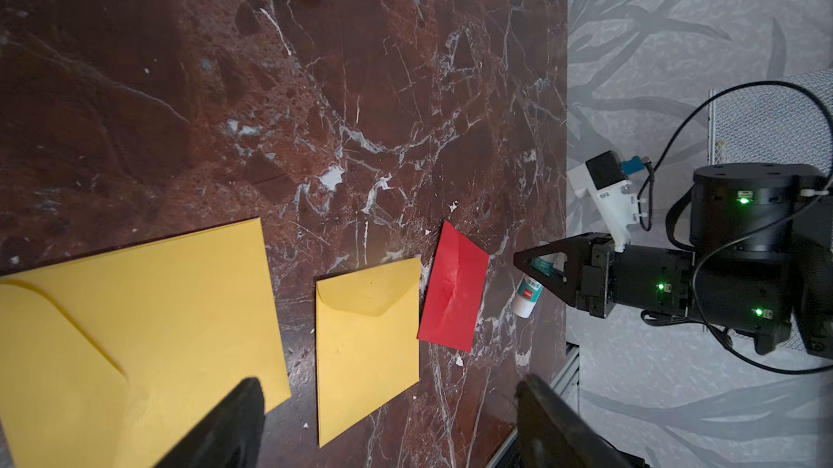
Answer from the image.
How much further along its pointing direction must the tool tip go to reach the level of the red card? Measure in meters.
=> 0.224 m
Is the red card to the gripper's left or to its right?
=> Right
Gripper needs to go left or right to reach the glue stick?
=> Right
Teleop check — nudging the hand 0.1 m forward, would it still be short of the glue stick?
=> Yes
